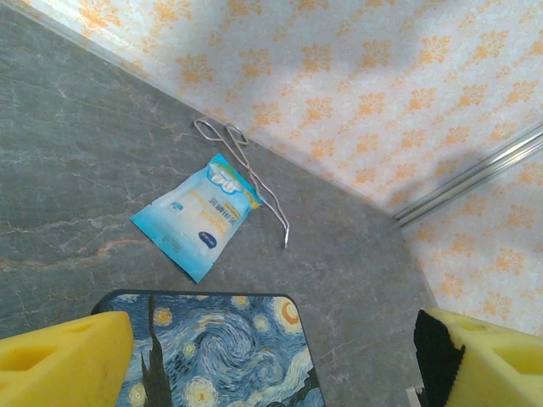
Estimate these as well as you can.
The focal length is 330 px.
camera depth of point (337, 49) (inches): 20.2
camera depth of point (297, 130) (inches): 24.5
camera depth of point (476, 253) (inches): 28.5
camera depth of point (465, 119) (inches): 25.7
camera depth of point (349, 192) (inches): 29.9
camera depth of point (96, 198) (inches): 12.5
